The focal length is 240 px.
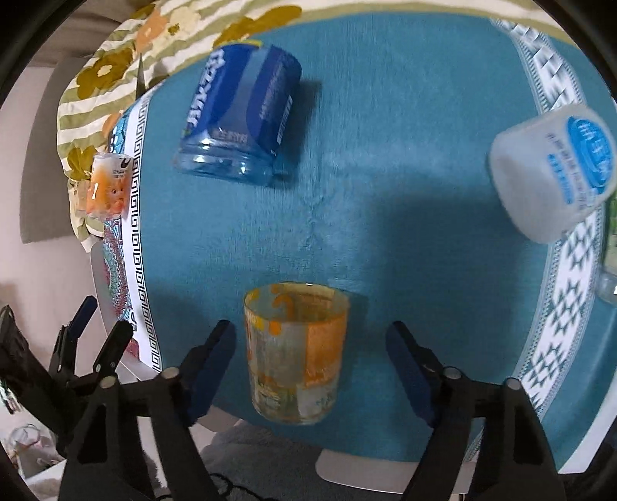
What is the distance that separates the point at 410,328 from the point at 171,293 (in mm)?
233

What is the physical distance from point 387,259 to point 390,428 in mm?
145

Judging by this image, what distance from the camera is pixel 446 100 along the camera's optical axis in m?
0.103

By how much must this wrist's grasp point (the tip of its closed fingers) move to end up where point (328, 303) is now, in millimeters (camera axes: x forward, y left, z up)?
(4, -10, 14)

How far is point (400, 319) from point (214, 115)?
0.161 metres

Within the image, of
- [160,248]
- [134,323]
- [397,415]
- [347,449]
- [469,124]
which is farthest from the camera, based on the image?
[134,323]

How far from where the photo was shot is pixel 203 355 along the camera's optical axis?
0.083 meters

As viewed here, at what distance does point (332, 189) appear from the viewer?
0.469 feet

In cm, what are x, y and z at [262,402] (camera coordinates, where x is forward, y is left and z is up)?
(12.1, 2.7, -8.3)

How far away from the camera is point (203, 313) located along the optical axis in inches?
8.27

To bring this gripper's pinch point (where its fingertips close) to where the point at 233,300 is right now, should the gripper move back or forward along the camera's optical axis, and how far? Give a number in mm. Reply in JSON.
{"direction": "forward", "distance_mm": 62}

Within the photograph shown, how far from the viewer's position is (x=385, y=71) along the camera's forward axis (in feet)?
0.368

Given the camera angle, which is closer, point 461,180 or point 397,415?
point 461,180

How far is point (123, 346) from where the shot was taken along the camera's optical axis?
0.440 ft

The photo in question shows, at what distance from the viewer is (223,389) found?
223mm

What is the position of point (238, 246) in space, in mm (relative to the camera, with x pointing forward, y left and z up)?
(179, 54, 12)

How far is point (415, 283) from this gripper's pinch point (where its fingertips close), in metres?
0.069

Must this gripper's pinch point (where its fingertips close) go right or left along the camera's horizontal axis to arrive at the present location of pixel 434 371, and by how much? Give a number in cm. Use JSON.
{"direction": "right", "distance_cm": 4.7}

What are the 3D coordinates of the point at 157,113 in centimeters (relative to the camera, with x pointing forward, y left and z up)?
(19.6, 18.0, 17.8)

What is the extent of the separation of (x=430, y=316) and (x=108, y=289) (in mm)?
433

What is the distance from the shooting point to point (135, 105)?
213mm

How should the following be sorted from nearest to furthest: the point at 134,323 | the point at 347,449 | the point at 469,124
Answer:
the point at 469,124, the point at 347,449, the point at 134,323

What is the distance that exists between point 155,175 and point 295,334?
0.761ft

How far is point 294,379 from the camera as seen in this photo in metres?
0.111

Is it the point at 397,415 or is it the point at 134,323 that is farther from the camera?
the point at 134,323

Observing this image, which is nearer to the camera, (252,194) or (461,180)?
(461,180)

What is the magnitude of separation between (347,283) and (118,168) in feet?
0.952
